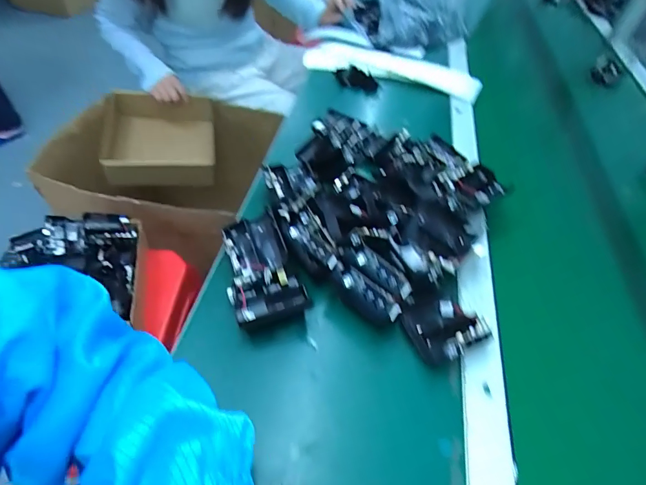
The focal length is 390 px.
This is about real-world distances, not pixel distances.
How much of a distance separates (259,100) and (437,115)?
1.673 feet

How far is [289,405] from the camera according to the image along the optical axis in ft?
1.245

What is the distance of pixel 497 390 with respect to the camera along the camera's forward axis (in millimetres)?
396

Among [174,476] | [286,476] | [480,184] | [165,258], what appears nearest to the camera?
[174,476]

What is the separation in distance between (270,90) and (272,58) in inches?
5.43

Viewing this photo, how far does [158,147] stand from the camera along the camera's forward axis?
3.614ft

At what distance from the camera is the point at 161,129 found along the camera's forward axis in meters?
1.060

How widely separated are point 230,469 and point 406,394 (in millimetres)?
210

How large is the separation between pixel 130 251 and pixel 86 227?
0.095m

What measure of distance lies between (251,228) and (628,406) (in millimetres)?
483

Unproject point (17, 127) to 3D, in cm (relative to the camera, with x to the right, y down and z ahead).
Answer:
(-145.2, -54.9, 185.1)

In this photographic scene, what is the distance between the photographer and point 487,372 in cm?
40.1

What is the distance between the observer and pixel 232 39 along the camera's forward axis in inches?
40.38

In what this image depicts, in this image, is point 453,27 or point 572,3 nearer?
point 453,27

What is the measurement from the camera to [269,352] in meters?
0.415

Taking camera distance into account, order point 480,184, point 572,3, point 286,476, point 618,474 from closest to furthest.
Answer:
point 286,476 < point 618,474 < point 480,184 < point 572,3

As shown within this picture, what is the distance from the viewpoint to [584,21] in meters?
1.363

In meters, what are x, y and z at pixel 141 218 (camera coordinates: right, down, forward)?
(-0.372, -0.050, 0.799)

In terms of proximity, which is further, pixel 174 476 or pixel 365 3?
pixel 365 3

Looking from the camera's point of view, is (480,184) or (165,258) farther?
(165,258)

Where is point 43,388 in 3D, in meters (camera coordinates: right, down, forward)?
(-0.164, 0.086, 0.229)

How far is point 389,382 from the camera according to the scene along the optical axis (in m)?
0.398

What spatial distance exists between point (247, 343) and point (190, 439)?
0.191m
